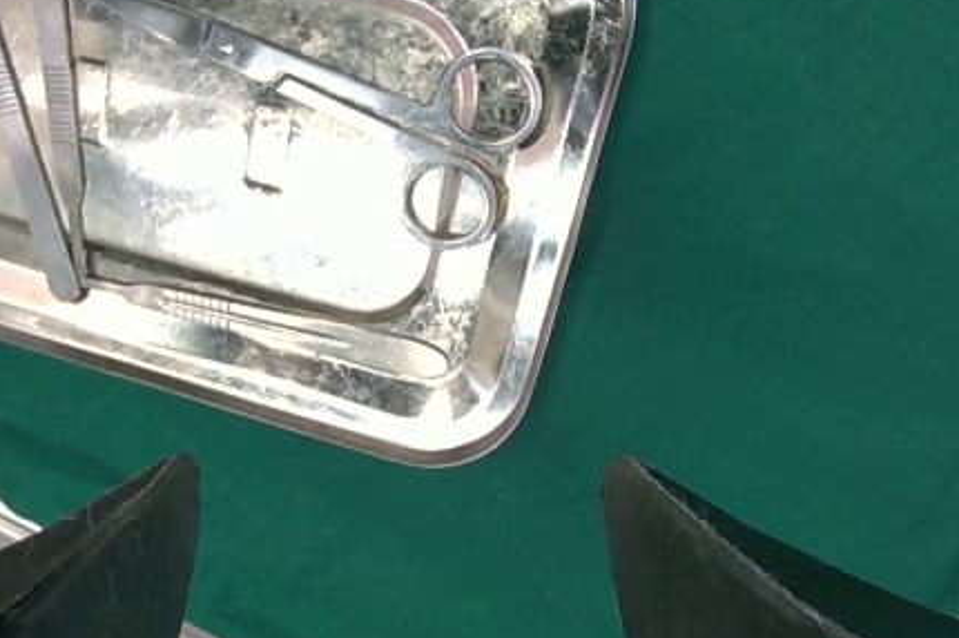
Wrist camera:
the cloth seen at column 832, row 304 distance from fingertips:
14.7 cm
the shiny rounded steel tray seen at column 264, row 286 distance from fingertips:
13.9 cm
